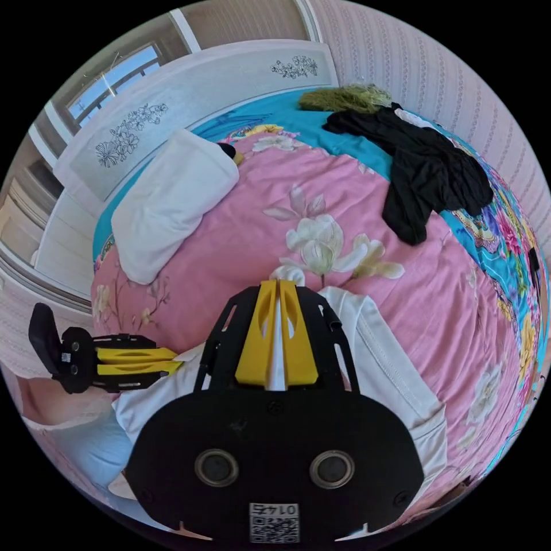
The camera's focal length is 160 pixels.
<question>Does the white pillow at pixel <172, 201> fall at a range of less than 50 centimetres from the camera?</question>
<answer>yes</answer>
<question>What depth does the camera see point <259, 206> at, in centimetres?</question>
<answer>Maybe 30.4 centimetres.</answer>
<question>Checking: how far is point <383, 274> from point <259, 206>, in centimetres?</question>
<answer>I get 25.7 centimetres.</answer>
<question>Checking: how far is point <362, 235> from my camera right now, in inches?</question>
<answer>The camera is 9.7 inches from point <362, 235>.</answer>
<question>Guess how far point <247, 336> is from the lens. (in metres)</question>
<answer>About 0.076 metres.</answer>
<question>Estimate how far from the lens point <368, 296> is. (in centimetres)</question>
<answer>The depth is 20.3 centimetres.</answer>
